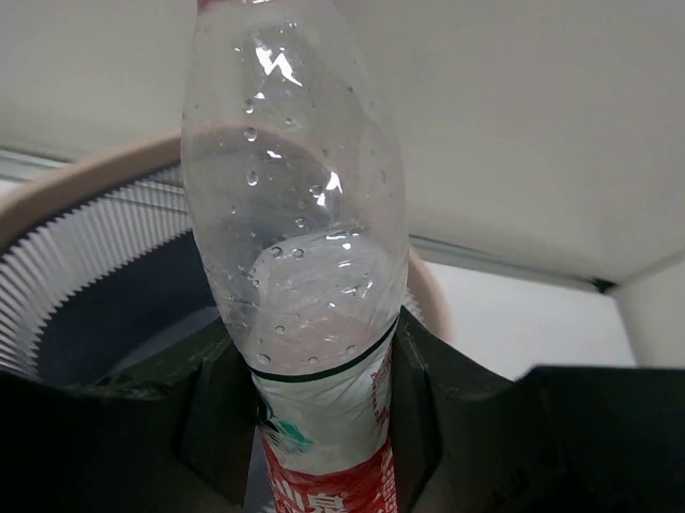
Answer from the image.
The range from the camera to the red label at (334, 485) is 11.8 cm.
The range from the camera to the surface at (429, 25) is 39.7 cm.
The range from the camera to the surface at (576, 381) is 3.4 cm.
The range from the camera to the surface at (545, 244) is 72.3 cm.
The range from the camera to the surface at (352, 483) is 11.9 cm.
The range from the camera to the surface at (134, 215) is 29.5 cm.
